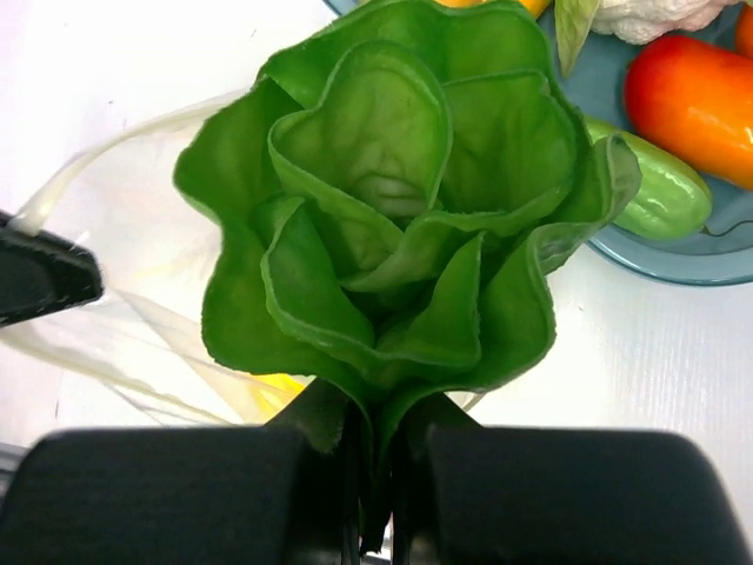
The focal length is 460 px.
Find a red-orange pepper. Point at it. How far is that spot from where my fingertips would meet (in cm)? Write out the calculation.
Where the fingertips would meet: at (375, 347), depth ~ 14.9 cm
Red-orange pepper: at (688, 87), depth ~ 25.4 cm
Forward = object depth - fingertip depth = 25.4 - 14.9 = 10.5 cm
Right of the fingertips ~ 17.4 cm
Down from the fingertips ~ -13.1 cm
Distance = sqrt(forward**2 + right**2 + down**2) = sqrt(10.5**2 + 17.4**2 + (-13.1)**2) = 24.2 cm
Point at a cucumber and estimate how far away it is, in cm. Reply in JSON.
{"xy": [671, 206], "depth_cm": 25.9}
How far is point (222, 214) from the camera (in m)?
0.092
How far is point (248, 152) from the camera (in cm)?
10.1
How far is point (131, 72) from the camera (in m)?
0.433
